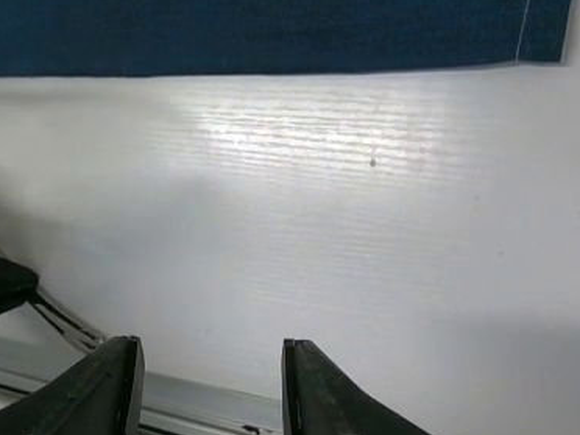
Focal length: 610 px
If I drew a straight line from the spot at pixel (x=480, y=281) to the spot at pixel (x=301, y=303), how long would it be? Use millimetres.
93 mm
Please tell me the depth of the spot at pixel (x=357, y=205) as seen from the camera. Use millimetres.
322 mm
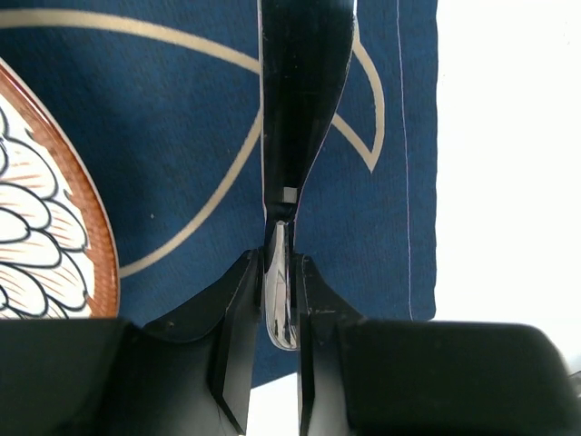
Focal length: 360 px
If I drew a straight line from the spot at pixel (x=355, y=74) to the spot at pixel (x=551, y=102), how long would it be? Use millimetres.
118 mm
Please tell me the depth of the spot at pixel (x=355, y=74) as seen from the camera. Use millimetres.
153 mm
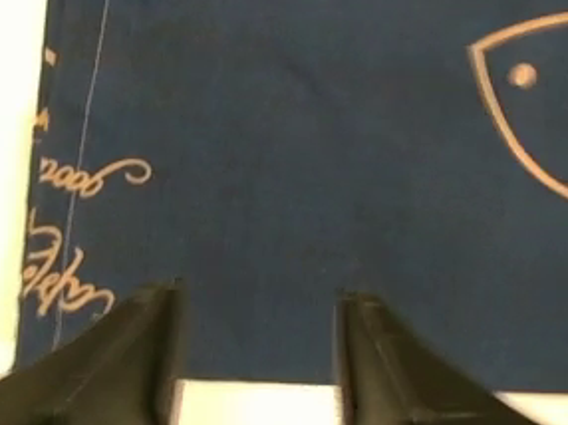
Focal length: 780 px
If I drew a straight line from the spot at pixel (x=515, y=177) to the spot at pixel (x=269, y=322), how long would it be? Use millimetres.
150 mm
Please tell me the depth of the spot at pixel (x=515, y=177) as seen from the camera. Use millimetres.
410 mm
